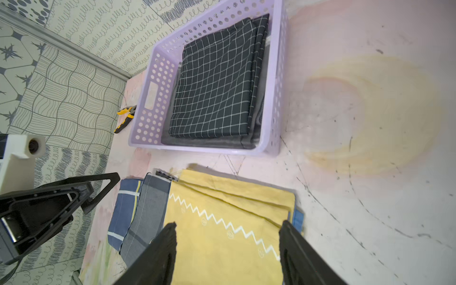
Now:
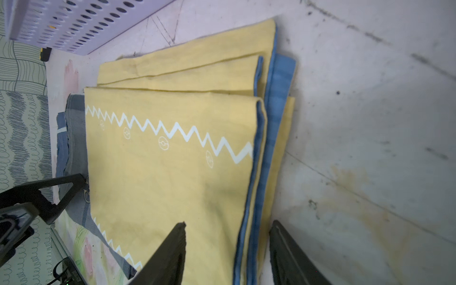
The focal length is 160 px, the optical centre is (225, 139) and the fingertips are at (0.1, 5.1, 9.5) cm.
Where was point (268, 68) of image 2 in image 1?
[292, 217]
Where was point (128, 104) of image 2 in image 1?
[209, 206]
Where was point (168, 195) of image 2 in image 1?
[229, 268]
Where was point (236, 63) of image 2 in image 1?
[277, 210]
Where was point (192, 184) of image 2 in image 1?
[247, 264]
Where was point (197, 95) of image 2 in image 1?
[256, 217]
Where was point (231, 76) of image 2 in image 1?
[275, 215]
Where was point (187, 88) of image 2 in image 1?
[250, 210]
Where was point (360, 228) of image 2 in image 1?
out of view
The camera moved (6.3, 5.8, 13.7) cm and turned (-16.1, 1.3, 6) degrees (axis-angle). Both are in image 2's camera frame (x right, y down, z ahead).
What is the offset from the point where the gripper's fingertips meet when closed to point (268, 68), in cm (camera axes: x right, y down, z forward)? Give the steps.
Same point in image 1: (292, 217)
Lens distortion: small, but non-square pixels can throw off triangulation
Depth by eye ≈ 8.6 cm
Right of the camera ≈ 2.3 cm
Down from the camera ≈ -3.5 cm
From the fingertips = (right, down, depth) - fingertips = (2.3, -3.5, 8.6) - (0.1, 5.1, 9.5) = (2.2, -8.6, -0.9) cm
Would closing now pinch that exact spot? no
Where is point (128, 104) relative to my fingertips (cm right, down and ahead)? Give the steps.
Same point in image 1: (209, 206)
Lens distortion: small
Corrected for the turn = (209, 206) rotated by (16.1, -1.3, -6) degrees = (211, 159)
Disparity in x = 211 - 128 = 83 px
Pixels from centre = 211 - 225 = -14 px
Depth = (focal length × move right - pixels from centre × move ahead) / disparity = (160 × 6.3 - (-14) × 13.7) / 83 = (1008 - (-191.8)) / 83 = 1199.8 / 83 = 14.5 cm
Right of the camera ≈ -8.8 cm
Down from the camera ≈ -3.0 cm
From the fingertips = (right, down, depth) - fingertips = (-8.8, -3.0, 14.5) - (0.1, 5.1, 9.5) = (-8.9, -8.1, 5.0) cm
Would closing now pinch that exact spot? no
